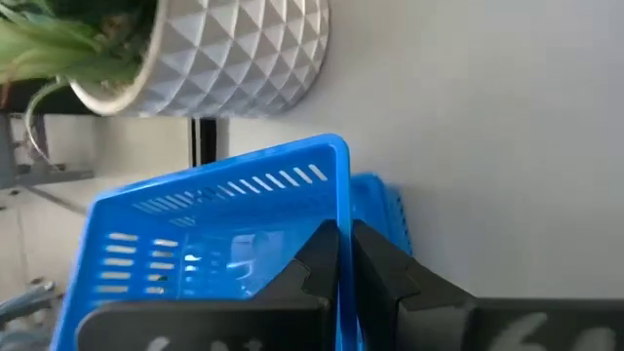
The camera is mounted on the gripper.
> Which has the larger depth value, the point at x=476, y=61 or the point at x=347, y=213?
the point at x=476, y=61
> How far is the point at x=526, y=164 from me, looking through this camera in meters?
0.193m
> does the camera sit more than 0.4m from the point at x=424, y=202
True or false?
false
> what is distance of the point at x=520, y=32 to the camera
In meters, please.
0.190m
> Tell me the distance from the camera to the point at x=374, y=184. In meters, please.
0.180m
